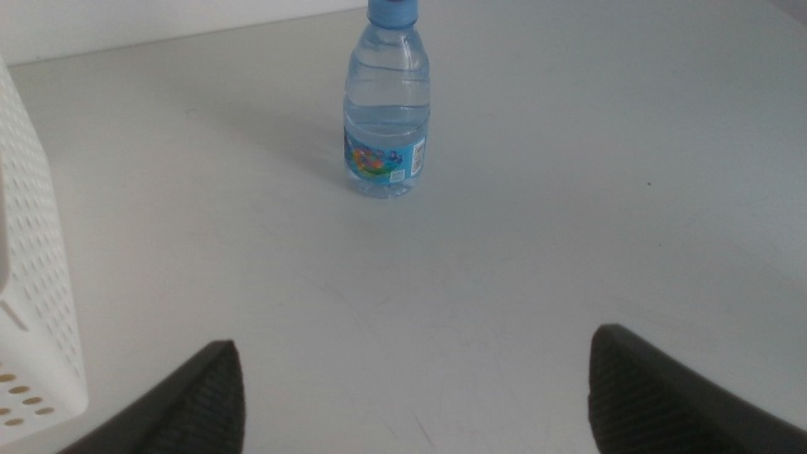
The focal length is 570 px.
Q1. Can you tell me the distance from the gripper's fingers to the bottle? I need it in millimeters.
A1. 311 mm

